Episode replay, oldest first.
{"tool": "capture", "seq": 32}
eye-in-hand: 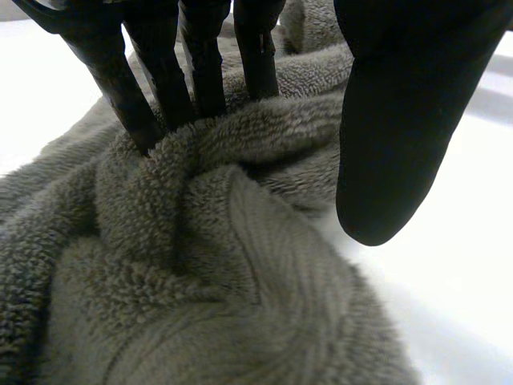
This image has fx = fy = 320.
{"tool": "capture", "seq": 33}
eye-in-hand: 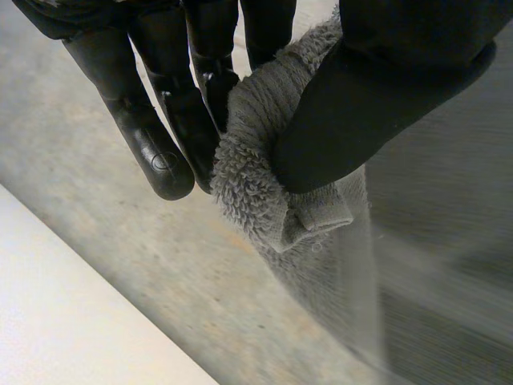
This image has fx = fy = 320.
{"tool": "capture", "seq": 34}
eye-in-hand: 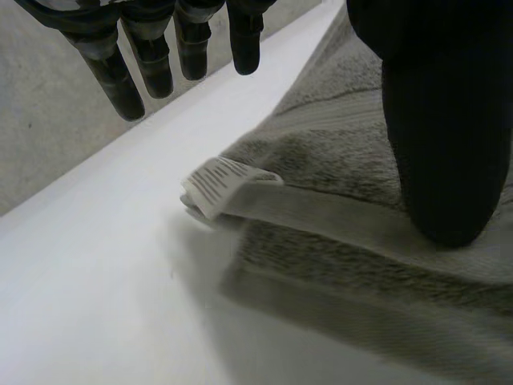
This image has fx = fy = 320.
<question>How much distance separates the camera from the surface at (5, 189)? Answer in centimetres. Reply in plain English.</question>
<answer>The camera is 55.6 cm from the surface at (5, 189).</answer>
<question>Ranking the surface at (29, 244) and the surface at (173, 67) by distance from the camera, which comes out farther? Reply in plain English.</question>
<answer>The surface at (173, 67), it's more distant.</answer>
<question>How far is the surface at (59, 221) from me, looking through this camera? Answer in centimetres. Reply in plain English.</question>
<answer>38.5 cm, roughly.</answer>
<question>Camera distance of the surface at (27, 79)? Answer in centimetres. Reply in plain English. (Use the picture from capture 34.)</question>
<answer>The surface at (27, 79) sits about 53.1 cm away.</answer>
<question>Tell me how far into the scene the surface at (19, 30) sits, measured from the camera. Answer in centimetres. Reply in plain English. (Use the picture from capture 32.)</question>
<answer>It's about 51.4 cm away.</answer>
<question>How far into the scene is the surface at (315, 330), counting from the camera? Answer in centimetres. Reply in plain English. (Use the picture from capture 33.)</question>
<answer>About 52.0 cm.</answer>
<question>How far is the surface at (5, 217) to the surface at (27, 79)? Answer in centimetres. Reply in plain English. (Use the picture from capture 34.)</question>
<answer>approx 23.8 cm</answer>
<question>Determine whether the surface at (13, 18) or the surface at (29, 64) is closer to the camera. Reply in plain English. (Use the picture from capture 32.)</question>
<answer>The nearer one is the surface at (29, 64).</answer>
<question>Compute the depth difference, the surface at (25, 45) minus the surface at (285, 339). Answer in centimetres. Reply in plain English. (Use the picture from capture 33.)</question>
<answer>Depth difference is 18.1 cm.</answer>
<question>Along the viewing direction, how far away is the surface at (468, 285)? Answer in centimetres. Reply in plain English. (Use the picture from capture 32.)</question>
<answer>About 17.9 cm from the camera.</answer>
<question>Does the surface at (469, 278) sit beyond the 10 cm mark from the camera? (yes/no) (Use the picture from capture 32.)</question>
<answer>Yes.</answer>
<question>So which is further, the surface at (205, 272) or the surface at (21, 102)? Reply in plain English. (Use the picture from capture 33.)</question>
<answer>the surface at (21, 102)</answer>
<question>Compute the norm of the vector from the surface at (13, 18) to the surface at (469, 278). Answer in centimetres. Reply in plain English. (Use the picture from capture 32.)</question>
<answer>Close to 77.6 cm.</answer>
